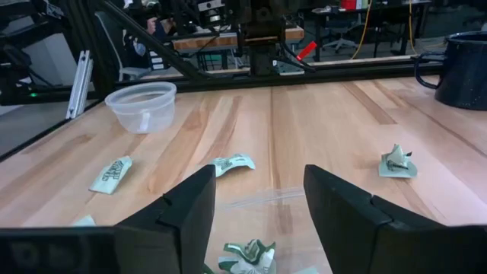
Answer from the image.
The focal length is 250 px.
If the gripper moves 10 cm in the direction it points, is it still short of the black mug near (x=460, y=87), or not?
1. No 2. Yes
2
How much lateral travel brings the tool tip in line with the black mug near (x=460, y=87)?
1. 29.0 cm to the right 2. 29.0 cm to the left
1
